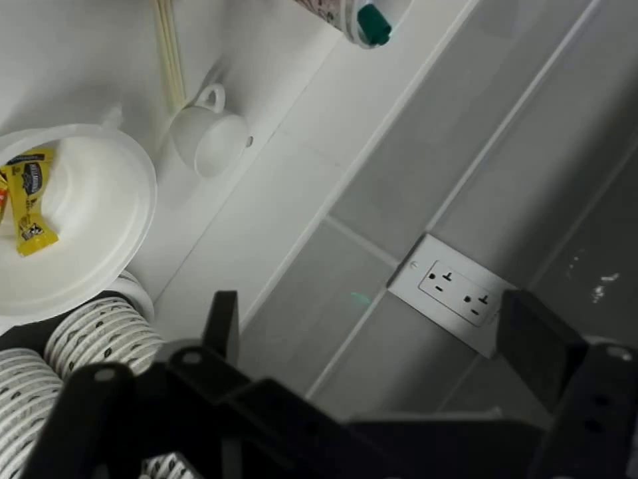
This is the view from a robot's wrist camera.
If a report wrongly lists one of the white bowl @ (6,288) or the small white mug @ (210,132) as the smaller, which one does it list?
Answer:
The white bowl.
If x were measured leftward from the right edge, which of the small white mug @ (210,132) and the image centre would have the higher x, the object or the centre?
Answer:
The object.
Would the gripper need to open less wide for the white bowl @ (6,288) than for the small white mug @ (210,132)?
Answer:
No.
